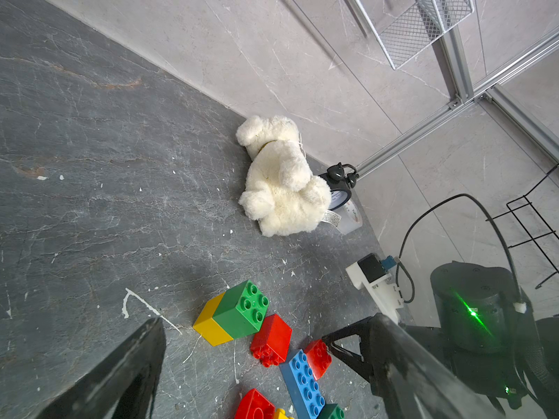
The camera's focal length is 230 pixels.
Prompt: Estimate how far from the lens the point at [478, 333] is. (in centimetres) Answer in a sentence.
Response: From where the picture was taken, the point at [478, 333] is about 24.3 cm away.

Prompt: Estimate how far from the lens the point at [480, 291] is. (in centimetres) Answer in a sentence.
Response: From where the picture was taken, the point at [480, 291] is about 23.3 cm away.

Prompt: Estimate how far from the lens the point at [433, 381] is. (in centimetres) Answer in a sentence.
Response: From where the picture was taken, the point at [433, 381] is about 6.6 cm away.

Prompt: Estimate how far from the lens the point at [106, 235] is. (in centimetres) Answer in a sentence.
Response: From where the picture was taken, the point at [106, 235] is about 22.9 cm away.

